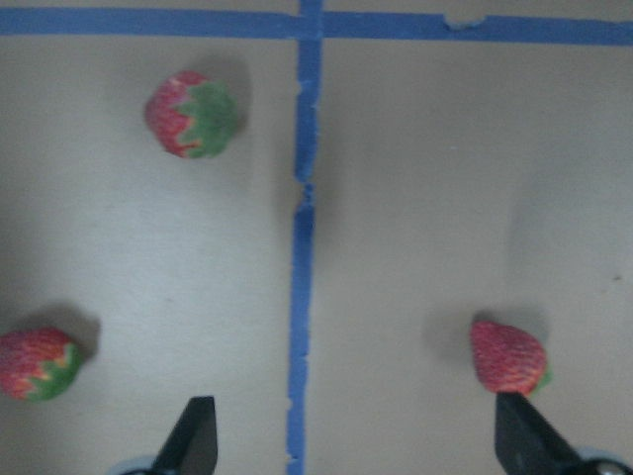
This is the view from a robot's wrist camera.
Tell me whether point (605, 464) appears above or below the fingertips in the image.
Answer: In the image, point (605, 464) is below the fingertips.
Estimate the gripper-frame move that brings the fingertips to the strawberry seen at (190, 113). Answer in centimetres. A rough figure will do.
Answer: It's 6 cm left, 10 cm up and 1 cm forward in the gripper's frame.
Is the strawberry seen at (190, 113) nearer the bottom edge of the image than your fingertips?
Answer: No.
